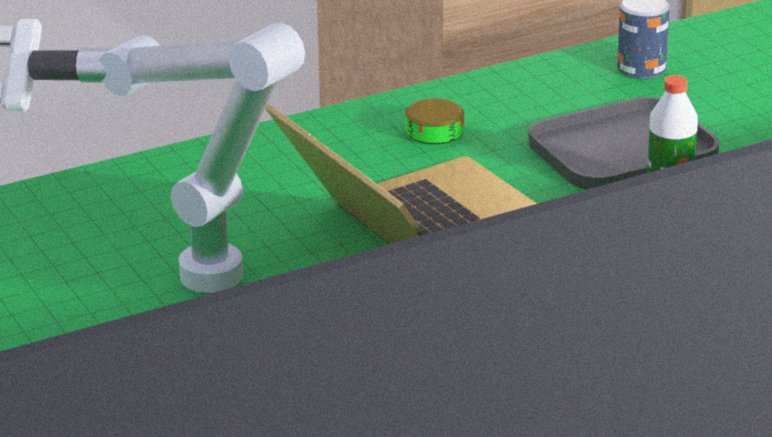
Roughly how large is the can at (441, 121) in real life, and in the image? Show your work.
Actual size: about 8.3 cm
Edge pixels: (405, 121), (463, 121)
Apparent size = 463 - 405 = 58 px
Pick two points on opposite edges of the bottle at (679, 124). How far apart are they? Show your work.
Actual size: about 6.1 cm
Edge pixels: (650, 123), (697, 126)
Apparent size = sqrt((697 - 650)^2 + (126 - 123)^2) = 47 px
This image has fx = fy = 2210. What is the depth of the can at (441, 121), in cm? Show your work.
Distance = focal length * actual size / apparent size = 2210 * 8.3 / 58 = 316.3 cm
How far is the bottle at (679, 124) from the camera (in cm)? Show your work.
Distance = focal length * actual size / apparent size = 2210 * 6.1 / 47 = 286.8 cm
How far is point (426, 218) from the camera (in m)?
2.943
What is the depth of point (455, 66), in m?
4.219
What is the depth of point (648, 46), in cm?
330.0
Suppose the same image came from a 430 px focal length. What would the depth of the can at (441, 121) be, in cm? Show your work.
Distance = focal length * actual size / apparent size = 430 * 8.3 / 58 = 61.5 cm
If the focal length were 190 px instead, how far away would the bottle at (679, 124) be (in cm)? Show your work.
Distance = focal length * actual size / apparent size = 190 * 6.1 / 47 = 24.7 cm
